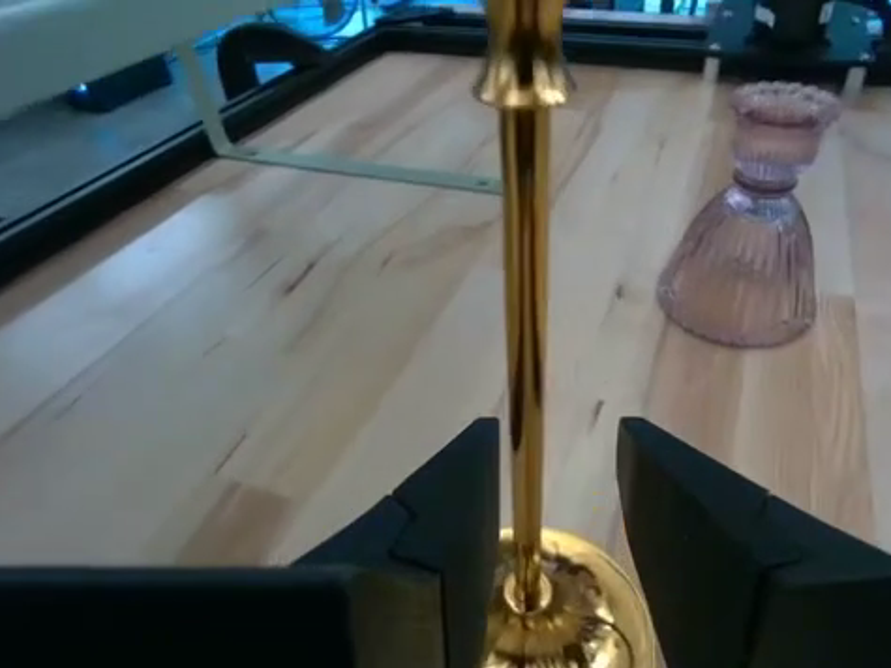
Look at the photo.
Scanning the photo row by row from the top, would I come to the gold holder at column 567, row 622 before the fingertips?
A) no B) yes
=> A
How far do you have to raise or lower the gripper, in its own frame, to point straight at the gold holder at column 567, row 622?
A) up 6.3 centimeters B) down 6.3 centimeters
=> B
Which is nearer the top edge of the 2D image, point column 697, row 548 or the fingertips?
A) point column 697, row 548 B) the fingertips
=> B
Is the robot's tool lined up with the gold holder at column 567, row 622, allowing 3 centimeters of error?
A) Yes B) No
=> B
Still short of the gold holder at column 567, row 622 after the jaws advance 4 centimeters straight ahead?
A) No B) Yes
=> A
